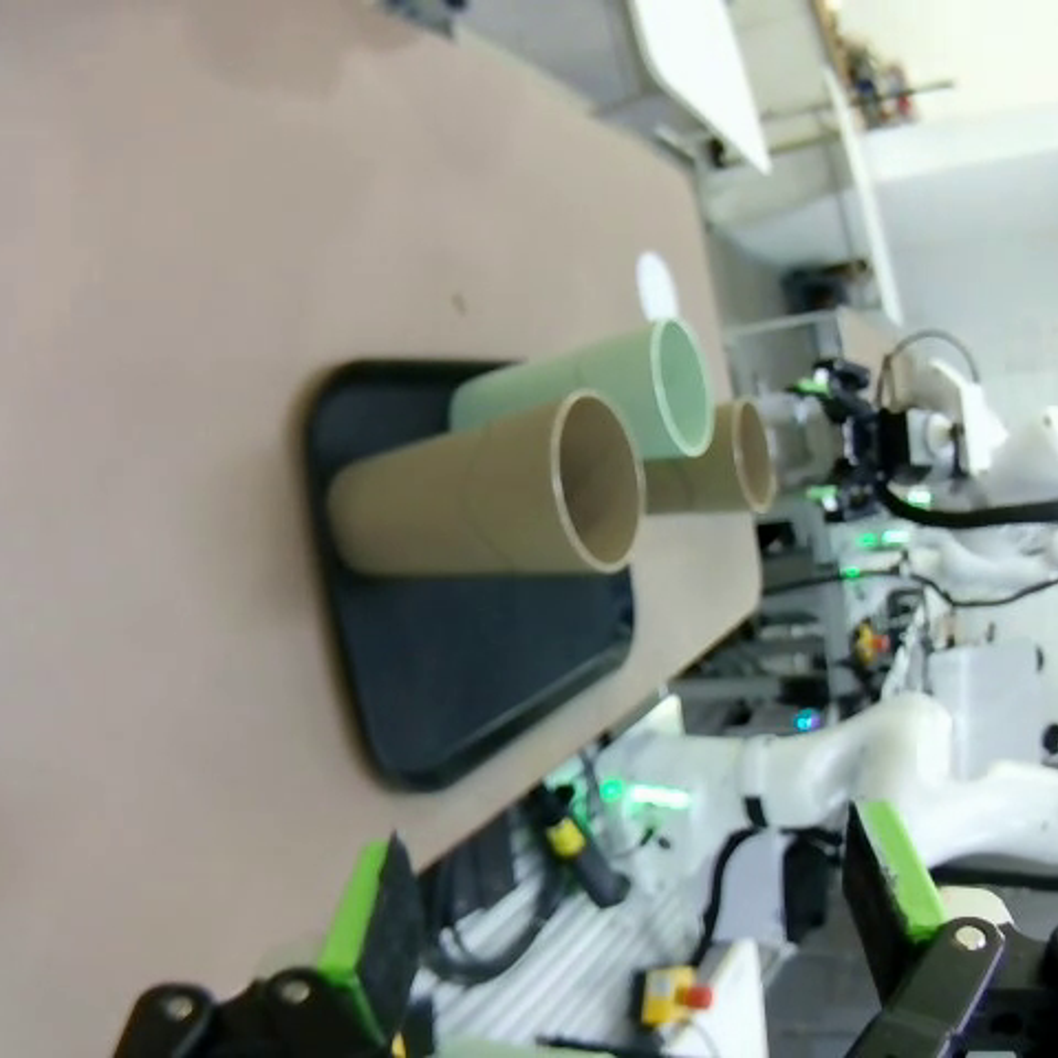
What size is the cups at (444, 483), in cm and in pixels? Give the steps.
Actual size: about 17.0 cm
Endpoints: (331, 485), (644, 480)
Size in pixels = sqrt((644 - 331)^2 + (485 - 480)^2) = 313 px
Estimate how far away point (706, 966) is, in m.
1.08
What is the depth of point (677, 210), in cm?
96.5
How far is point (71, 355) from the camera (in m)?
0.30
